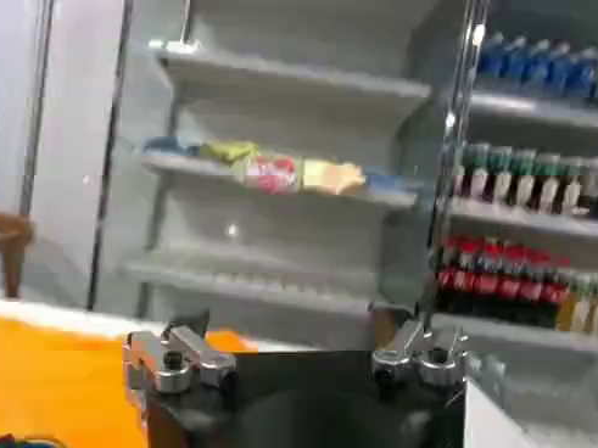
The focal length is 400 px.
Question: What's the camera depth reading for the surface at <10, 194>? Answer in m. Return JSON.
Answer: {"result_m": 1.92}

Question: Which is farther away in this picture, the surface at <34, 197> or the surface at <262, 78>? Return JSON.
Answer: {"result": "surface at <34, 197>"}

Question: Please tell me the depth of the surface at <247, 245> as seen from the camera. Answer in m. Return JSON.
Answer: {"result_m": 1.47}

